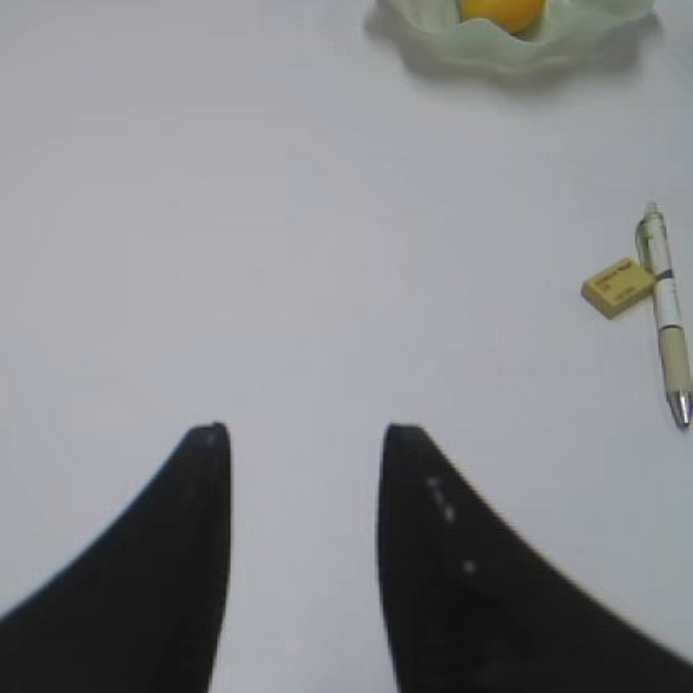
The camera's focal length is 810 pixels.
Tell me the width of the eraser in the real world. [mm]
23 mm.
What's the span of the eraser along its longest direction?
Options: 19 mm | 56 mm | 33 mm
33 mm
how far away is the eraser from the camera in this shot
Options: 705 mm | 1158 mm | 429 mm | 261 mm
429 mm
